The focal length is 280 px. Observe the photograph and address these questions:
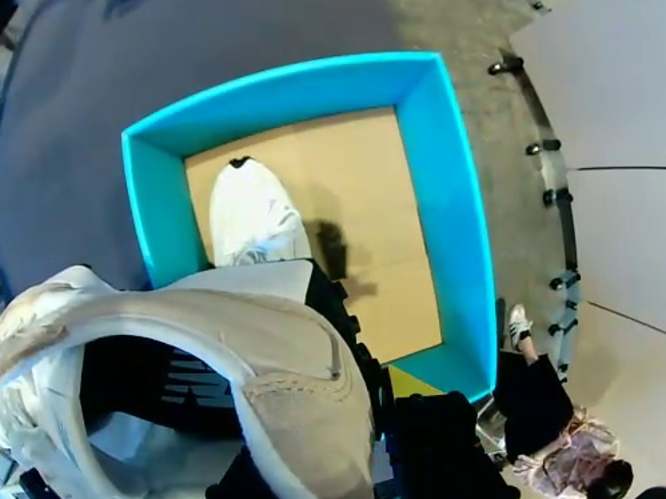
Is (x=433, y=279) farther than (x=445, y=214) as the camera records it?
Yes

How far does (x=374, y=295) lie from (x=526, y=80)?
167.4cm

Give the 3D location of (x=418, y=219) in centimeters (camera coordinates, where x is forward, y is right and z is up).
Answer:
(36.3, 11.3, 4.1)

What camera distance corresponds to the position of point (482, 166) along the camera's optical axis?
3.851 feet

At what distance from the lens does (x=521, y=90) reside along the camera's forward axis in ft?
3.726

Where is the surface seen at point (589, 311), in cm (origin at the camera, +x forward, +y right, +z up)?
(117.6, 158.5, -37.1)

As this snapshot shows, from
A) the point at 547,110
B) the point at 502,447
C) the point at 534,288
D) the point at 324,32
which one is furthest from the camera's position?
the point at 534,288

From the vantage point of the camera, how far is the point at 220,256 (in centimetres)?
26.7

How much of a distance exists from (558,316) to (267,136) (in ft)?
6.485

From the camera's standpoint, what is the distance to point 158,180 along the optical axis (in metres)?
0.240

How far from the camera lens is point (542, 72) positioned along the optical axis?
92.4cm

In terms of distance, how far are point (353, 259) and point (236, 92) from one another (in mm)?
242

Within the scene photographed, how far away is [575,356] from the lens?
4.272 ft

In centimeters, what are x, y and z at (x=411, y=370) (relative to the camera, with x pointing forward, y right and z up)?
(35.2, 10.6, -16.7)

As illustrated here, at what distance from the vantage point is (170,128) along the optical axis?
0.216 meters

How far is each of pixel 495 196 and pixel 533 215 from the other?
30.6cm

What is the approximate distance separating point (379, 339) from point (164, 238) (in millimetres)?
305

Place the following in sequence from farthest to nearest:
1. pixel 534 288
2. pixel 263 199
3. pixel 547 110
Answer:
pixel 534 288 > pixel 547 110 > pixel 263 199

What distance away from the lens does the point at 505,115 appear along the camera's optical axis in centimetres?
114.9

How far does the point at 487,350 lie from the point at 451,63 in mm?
1385

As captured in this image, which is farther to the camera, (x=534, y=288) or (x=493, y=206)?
(x=534, y=288)

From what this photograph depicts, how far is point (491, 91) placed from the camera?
1.122 metres

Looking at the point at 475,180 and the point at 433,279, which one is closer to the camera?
the point at 475,180
